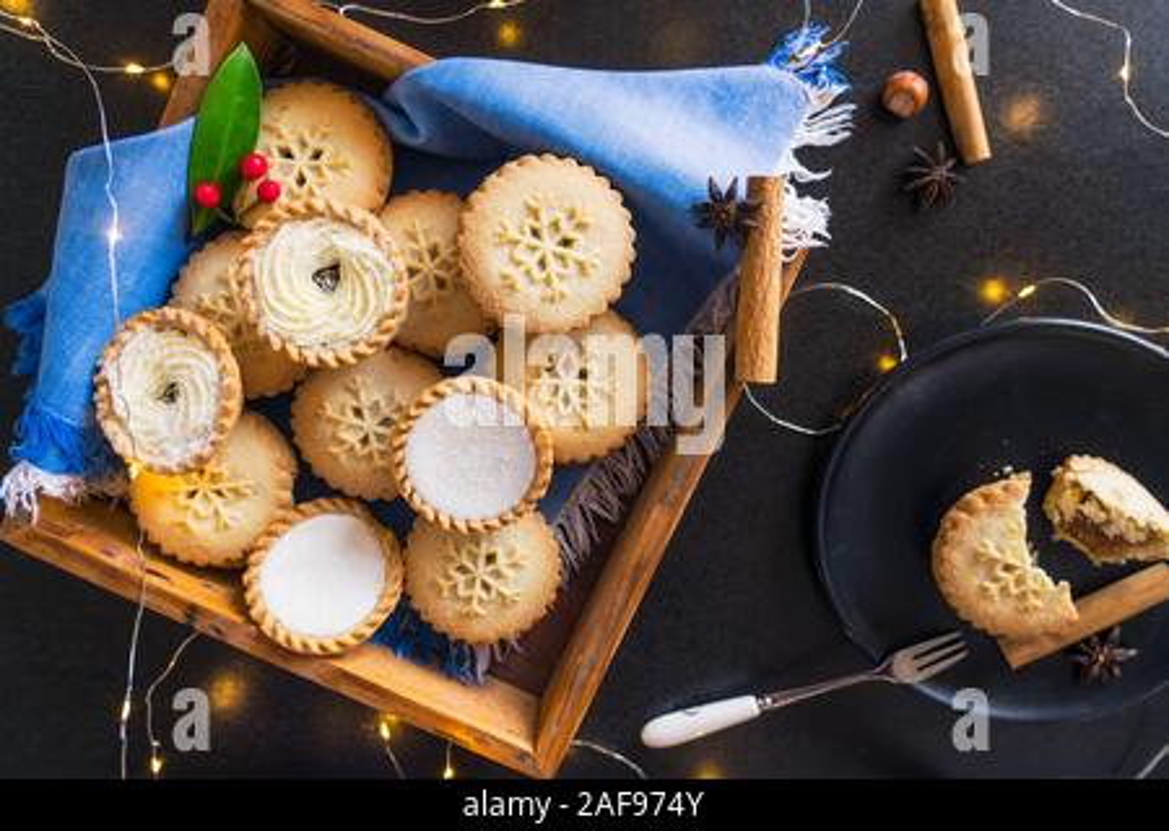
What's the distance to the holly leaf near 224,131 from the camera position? 68.8 cm
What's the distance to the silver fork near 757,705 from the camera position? 77.7 cm
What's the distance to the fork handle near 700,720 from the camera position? 77.8 cm
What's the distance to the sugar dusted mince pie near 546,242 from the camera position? 69.0 cm
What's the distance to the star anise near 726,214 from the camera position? 68.2 cm
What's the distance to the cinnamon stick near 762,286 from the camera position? 67.8 cm
